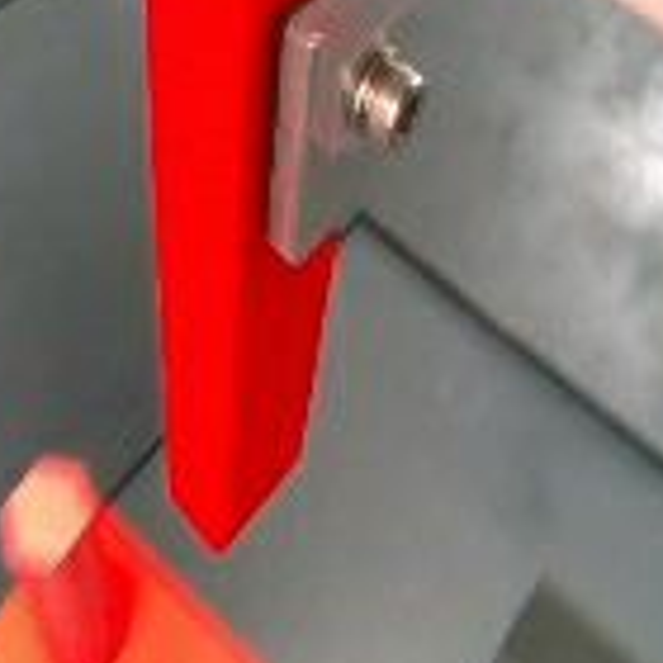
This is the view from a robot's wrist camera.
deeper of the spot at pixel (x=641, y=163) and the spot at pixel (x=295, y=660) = The spot at pixel (x=641, y=163)
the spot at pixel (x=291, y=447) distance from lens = 222 millimetres
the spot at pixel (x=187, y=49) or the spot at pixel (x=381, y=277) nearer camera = The spot at pixel (x=187, y=49)
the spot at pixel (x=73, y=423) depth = 410 millimetres
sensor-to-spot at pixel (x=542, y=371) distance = 518 millimetres
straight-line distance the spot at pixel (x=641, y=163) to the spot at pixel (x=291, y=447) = 355 millimetres
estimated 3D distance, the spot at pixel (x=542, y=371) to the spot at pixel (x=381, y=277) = 117 millimetres
